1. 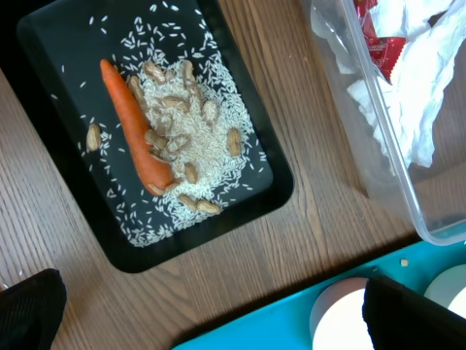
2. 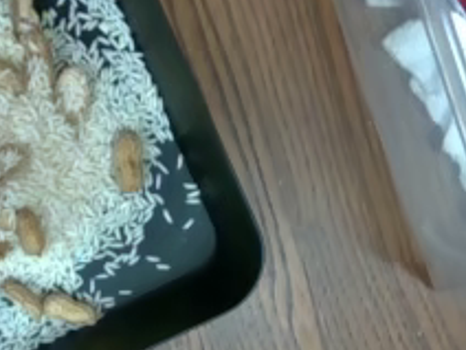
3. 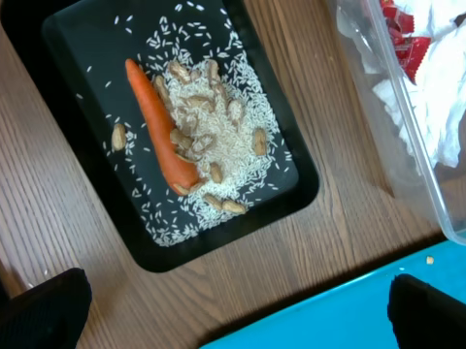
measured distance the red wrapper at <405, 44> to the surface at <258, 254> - 0.242 m
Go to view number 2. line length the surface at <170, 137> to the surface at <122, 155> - 0.023 m
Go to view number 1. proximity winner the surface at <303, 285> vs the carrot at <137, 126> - the carrot at <137, 126>
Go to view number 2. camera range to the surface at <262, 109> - 0.333 m
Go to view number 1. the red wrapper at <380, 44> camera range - 0.279 m
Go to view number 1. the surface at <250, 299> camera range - 0.350 m
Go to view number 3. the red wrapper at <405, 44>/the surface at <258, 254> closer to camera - the red wrapper at <405, 44>
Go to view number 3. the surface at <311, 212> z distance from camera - 0.332 m
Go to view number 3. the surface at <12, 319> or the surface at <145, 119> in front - the surface at <12, 319>
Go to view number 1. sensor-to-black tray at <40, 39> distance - 0.284 m
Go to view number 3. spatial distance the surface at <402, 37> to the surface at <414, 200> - 0.154 m
